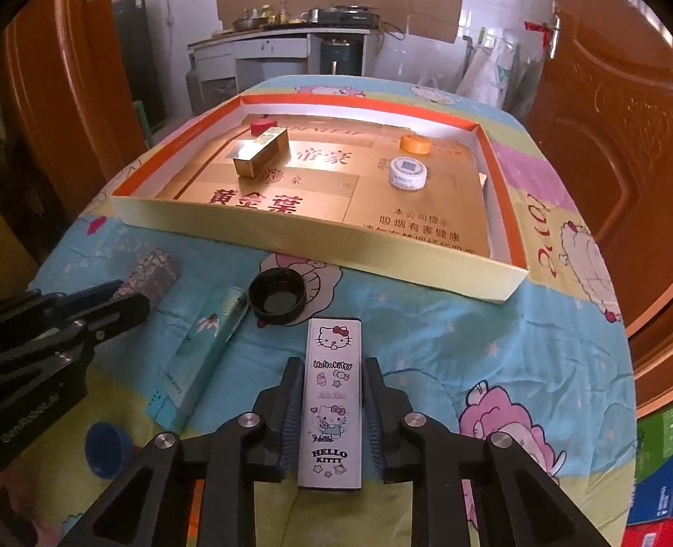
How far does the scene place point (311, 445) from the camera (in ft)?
0.307

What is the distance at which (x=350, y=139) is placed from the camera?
25.8 centimetres

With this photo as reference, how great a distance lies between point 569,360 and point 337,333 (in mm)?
148

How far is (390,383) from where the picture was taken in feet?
0.398

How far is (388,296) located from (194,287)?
11.3cm

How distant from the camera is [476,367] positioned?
0.409ft

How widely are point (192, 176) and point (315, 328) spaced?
199mm

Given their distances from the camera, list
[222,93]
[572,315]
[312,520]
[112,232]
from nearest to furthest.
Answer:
1. [312,520]
2. [572,315]
3. [112,232]
4. [222,93]

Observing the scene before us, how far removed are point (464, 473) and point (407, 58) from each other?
2126 millimetres

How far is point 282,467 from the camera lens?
0.064 meters

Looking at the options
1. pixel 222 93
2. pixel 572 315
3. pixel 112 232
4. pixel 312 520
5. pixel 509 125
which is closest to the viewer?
pixel 312 520

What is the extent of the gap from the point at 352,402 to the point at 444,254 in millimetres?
83

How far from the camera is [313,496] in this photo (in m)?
0.089

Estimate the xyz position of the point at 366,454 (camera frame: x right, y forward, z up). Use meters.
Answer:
(0.013, 0.101, -0.076)

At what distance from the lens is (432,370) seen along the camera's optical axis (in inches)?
4.92

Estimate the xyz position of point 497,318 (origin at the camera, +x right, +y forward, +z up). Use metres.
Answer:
(0.092, 0.141, -0.024)

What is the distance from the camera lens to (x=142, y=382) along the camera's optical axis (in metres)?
0.117

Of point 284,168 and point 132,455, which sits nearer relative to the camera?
point 132,455

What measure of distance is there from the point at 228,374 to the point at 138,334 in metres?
0.067

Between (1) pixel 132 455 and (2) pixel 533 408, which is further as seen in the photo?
(2) pixel 533 408

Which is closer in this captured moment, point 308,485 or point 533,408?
point 308,485

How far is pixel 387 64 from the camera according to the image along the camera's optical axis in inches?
60.12

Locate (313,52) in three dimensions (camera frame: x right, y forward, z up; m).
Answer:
(-0.133, 1.290, 1.312)
